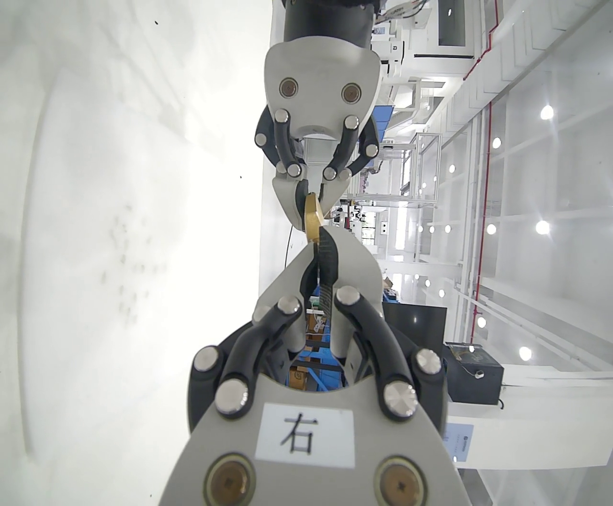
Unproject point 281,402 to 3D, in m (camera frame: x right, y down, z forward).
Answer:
(-0.007, 0.041, 0.058)

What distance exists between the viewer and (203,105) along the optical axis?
1.001 ft

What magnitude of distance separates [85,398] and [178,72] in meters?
0.352

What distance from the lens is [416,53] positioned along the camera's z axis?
5311 mm

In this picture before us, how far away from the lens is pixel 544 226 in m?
3.546

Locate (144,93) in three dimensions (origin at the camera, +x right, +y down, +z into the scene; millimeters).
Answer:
(-166, -152, 220)

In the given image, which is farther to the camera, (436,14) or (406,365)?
(436,14)

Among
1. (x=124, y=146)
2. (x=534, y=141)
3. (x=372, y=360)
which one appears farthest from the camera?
(x=534, y=141)

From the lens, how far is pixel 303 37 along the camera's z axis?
5.15 inches

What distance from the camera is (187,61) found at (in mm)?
268

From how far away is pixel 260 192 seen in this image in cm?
50.7

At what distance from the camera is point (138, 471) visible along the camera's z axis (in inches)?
9.18

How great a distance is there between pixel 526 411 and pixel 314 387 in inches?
86.78

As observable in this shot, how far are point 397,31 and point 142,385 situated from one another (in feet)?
15.906

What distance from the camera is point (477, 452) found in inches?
79.21

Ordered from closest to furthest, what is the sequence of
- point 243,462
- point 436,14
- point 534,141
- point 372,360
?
1. point 243,462
2. point 372,360
3. point 534,141
4. point 436,14

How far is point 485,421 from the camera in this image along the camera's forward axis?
2015 mm

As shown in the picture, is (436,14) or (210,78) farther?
(436,14)

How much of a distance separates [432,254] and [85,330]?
7.202 m

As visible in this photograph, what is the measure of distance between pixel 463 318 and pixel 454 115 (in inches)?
193.26

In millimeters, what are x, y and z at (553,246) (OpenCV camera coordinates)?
(3888, 48, 3367)

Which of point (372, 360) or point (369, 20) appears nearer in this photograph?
point (372, 360)

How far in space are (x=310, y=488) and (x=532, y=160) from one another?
226.13 inches
